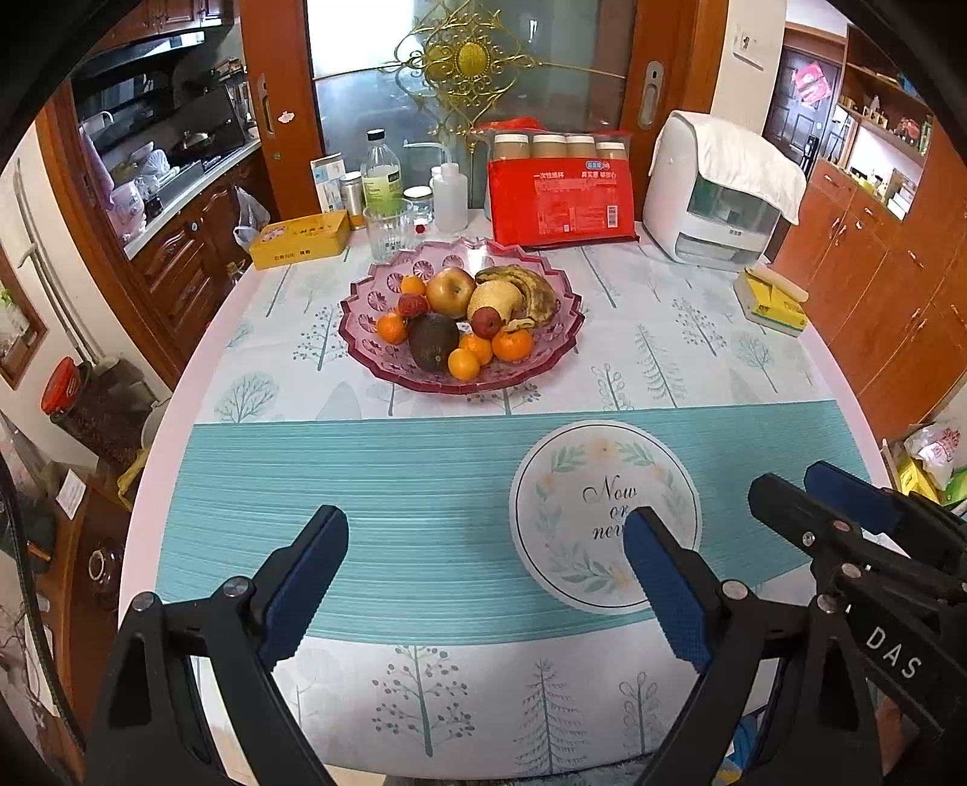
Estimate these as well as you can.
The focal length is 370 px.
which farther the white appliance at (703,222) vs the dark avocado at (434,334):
the white appliance
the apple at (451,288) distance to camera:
43.7 cm
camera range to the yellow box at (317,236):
55.3 cm
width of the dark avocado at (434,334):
5.4 cm
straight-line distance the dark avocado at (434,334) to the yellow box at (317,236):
36.3 cm
